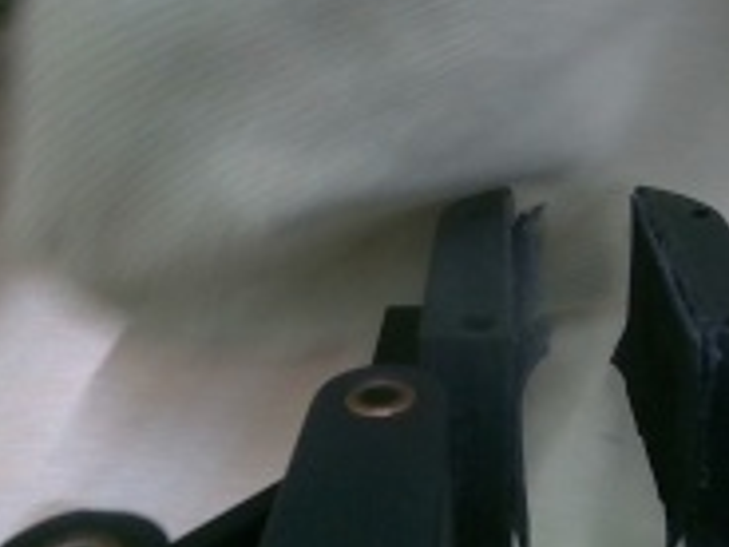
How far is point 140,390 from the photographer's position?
0.11 m

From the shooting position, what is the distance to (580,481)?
0.322 ft

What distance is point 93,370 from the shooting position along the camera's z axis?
0.11 metres

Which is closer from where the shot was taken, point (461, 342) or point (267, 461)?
point (461, 342)

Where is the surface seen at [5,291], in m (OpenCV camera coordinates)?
(-0.044, 0.002, 0.116)

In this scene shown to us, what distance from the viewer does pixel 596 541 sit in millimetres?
106

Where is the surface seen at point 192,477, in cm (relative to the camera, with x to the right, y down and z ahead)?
(-2.0, 2.4, 10.9)

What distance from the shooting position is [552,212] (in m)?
0.10

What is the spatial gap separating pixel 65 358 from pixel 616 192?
7.1 centimetres

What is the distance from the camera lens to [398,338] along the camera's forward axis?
8.3 centimetres

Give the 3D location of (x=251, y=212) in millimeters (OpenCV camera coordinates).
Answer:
(-11, -6, 85)

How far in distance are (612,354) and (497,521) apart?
3.5 cm

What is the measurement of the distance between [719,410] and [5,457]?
3.17 inches

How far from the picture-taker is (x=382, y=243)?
0.10 metres

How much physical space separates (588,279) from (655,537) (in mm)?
31

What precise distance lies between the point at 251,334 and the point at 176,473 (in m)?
0.02

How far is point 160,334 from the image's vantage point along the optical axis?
4.51 inches

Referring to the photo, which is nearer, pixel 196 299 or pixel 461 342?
pixel 461 342

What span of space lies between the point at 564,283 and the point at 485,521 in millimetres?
39

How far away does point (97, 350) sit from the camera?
0.11 m
